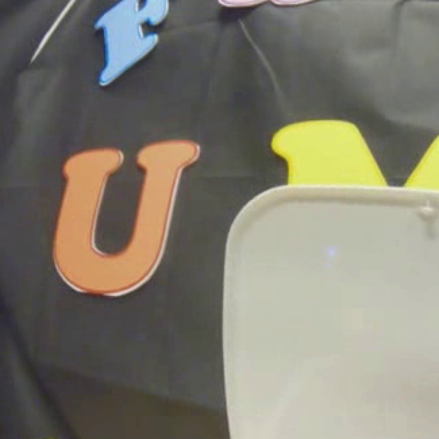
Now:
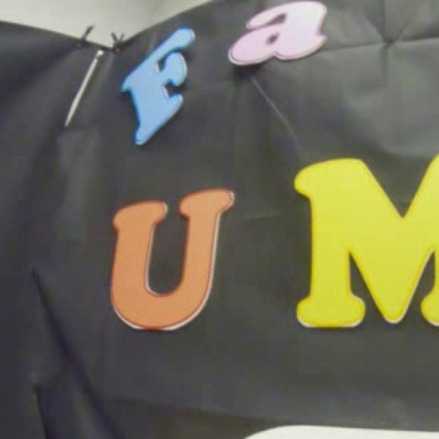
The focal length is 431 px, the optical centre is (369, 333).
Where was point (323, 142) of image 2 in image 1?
[312, 99]
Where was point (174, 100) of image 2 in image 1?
[149, 40]
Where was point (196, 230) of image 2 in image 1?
[153, 185]
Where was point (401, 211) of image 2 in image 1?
[394, 187]
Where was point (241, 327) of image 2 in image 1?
[194, 299]
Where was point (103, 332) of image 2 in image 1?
[42, 293]
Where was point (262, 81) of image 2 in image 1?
[251, 26]
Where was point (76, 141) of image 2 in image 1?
[37, 80]
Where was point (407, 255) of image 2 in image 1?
hidden
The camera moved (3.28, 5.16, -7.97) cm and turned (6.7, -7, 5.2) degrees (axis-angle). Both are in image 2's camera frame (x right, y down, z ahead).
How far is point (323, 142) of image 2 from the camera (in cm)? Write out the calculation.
In image 1: (312, 99)
Lens distortion: too large to triangulate
Depth by eye ≈ 66.3 cm
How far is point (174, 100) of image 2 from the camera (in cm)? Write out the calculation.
In image 1: (149, 40)
Lens distortion: too large to triangulate
Depth by eye ≈ 75.6 cm
